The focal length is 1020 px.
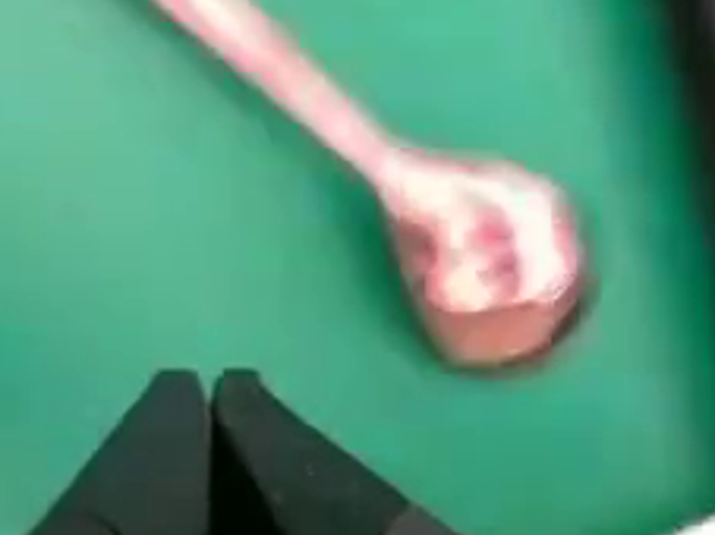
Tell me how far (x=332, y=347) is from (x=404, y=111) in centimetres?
4.3

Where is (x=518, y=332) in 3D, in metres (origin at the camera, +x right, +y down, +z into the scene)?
(0.027, 0.011, 0.197)

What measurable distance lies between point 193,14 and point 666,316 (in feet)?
0.368

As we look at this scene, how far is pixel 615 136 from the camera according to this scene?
0.679 ft

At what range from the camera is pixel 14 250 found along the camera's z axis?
150mm

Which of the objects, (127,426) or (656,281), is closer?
(127,426)

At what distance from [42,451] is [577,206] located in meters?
0.109

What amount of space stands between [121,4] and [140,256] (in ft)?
0.132

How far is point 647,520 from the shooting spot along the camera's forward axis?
21.9cm

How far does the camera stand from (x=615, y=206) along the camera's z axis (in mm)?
209

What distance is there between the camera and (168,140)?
16.2cm

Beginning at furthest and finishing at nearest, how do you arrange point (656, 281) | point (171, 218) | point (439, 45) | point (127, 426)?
1. point (656, 281)
2. point (439, 45)
3. point (171, 218)
4. point (127, 426)

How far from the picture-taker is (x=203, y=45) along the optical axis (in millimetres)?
163

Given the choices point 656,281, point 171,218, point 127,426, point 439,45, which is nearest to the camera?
point 127,426

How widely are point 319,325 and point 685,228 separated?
8.1 centimetres

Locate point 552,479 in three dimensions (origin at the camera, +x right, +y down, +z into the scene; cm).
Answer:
(3.5, 4.0, 20.6)

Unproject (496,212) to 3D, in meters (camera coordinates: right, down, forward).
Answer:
(0.023, -0.010, 0.192)

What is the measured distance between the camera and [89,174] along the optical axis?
155mm

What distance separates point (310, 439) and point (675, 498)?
0.148 m

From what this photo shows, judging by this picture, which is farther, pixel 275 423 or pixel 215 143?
pixel 215 143

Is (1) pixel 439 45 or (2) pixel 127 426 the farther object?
(1) pixel 439 45

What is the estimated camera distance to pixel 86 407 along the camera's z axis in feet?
0.519

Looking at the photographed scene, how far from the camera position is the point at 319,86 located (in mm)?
174
